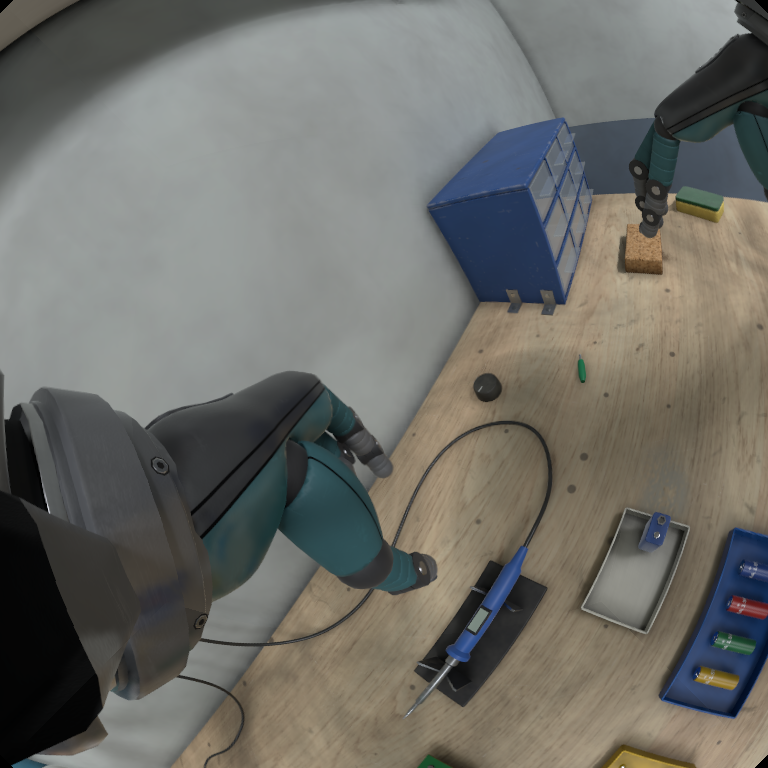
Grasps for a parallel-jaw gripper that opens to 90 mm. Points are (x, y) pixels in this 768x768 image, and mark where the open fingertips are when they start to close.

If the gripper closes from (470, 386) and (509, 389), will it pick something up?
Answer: Yes

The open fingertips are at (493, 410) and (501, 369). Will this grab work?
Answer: Yes

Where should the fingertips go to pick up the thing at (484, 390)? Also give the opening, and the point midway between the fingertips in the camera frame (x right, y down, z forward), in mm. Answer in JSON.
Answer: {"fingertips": [[470, 400], [508, 378]], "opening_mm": 59, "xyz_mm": [141, 8, 415]}

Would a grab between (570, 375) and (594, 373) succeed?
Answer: Yes

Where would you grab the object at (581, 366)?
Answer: [[569, 371], [594, 367]]

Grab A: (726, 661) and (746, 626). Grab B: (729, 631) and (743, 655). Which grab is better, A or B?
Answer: A

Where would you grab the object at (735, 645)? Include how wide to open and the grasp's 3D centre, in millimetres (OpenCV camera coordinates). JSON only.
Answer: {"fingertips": [[721, 661], [739, 623]], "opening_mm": 36, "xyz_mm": [292, 218, 84]}

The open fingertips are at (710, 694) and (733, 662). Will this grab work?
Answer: Yes

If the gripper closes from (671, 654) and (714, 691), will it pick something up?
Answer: No

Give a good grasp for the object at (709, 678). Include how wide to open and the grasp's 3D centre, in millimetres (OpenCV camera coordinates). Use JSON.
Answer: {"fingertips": [[703, 695], [723, 657]], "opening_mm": 37, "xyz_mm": [275, 245, 75]}

